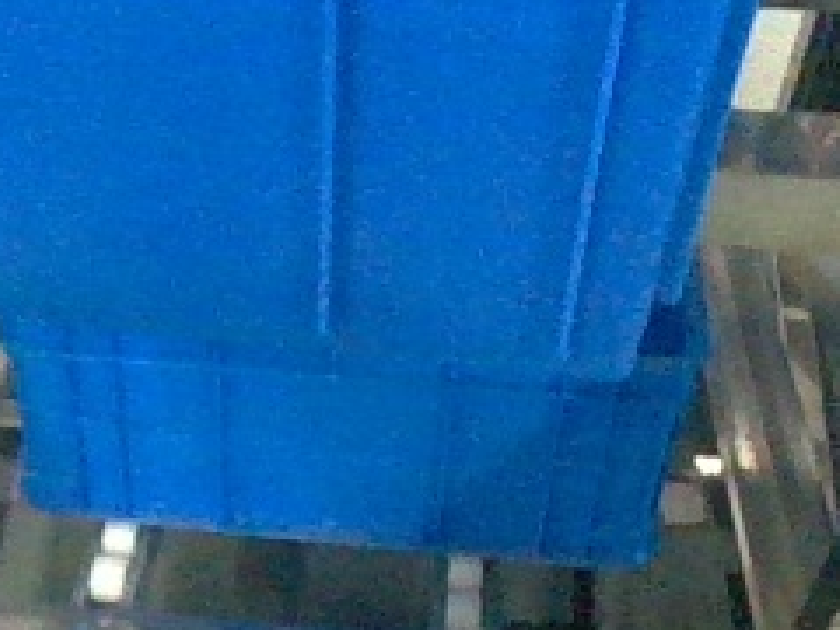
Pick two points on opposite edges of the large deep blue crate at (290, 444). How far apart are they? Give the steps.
True size ≈ 40.3 cm
Endpoints: (27, 455), (678, 429)
Size in the image = √((678 − 27)² + (455 − 429)²) = 652 px
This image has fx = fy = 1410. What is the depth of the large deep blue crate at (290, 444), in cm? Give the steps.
Depth = focal length × true size ÷ size in the image = 1410 × 40.3 ÷ 652 = 87.2 cm
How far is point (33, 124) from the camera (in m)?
0.372
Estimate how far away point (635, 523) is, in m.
0.883
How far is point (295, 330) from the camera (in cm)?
41.1
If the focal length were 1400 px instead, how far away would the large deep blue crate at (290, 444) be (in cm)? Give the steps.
Depth = focal length × true size ÷ size in the image = 1400 × 40.3 ÷ 652 = 86.5 cm
